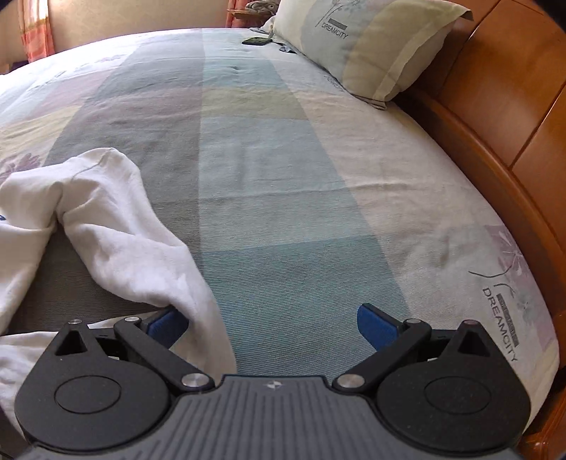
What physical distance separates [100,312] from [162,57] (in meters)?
0.711

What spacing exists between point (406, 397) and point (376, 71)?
2.004 feet

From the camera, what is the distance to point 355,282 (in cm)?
22.7

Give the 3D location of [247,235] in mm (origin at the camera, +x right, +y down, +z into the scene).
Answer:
(-24, -7, 240)

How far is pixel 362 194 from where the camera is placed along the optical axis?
30.2 centimetres

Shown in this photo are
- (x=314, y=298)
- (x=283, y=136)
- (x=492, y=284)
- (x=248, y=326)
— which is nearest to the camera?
(x=248, y=326)

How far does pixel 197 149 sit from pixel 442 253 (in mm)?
325

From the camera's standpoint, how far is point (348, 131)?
0.397 m

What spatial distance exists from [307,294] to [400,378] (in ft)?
0.527

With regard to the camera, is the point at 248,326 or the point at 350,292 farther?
the point at 350,292

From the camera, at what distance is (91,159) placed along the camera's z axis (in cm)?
21.2

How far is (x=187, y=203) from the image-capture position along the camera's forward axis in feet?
0.826

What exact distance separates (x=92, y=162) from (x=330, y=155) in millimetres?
293

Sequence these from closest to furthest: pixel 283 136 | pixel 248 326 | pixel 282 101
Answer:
pixel 248 326
pixel 283 136
pixel 282 101

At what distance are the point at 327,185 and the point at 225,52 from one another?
24.62 inches

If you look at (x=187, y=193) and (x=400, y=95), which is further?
(x=400, y=95)

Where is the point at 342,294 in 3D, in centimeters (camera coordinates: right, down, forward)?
(5.9, 4.4, 21.8)

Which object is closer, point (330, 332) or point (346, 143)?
point (330, 332)

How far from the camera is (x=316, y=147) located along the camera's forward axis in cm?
35.1

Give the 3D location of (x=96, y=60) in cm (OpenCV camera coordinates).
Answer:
(-57.5, -59.2, 55.0)

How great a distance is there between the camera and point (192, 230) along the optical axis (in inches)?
9.19

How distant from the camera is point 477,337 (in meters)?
0.067

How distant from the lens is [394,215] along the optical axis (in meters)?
0.289
